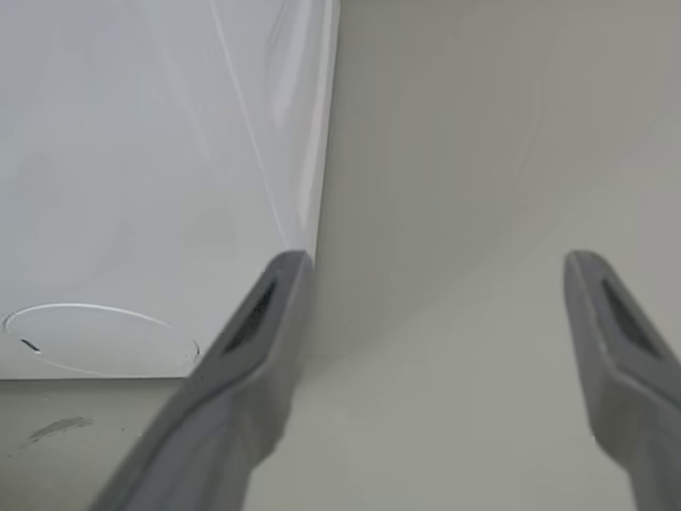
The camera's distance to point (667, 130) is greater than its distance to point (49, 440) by 11 cm.
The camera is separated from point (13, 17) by 22 cm.
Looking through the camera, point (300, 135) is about 47 cm away.
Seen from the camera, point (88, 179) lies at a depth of 29 cm.
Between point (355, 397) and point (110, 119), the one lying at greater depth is point (355, 397).
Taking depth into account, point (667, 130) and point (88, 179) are 54 cm apart.
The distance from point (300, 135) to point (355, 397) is 20 cm.
